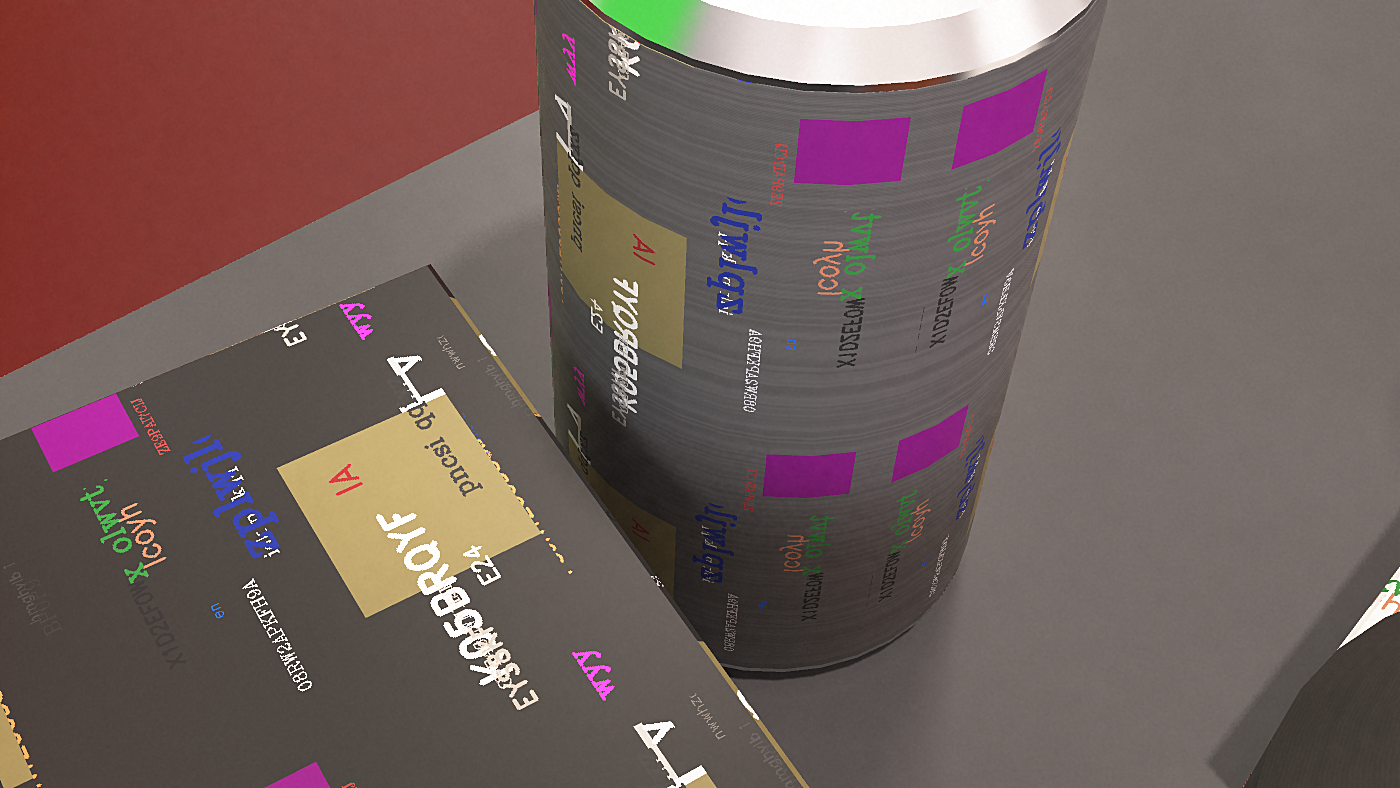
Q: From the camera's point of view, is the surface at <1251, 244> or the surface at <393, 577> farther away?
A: the surface at <1251, 244>
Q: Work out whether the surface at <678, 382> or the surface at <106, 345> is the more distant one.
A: the surface at <106, 345>
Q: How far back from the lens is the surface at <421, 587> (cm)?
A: ~19 centimeters
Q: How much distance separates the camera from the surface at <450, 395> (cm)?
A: ~20 centimeters
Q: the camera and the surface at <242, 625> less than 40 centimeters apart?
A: yes
